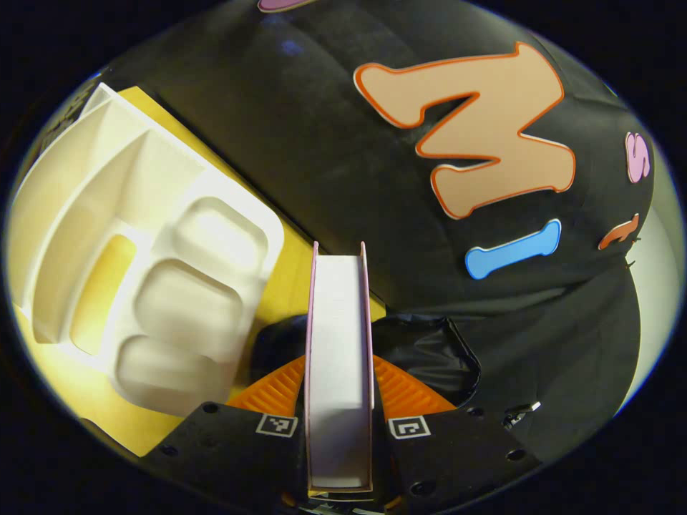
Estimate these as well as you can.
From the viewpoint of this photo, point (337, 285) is 14.1 cm away.
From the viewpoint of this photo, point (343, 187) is 38.7 cm away.
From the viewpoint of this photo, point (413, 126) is 26.0 cm away.
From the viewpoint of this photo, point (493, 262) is 49.9 cm away.
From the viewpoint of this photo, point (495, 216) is 37.8 cm away.
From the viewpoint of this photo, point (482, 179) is 30.8 cm away.
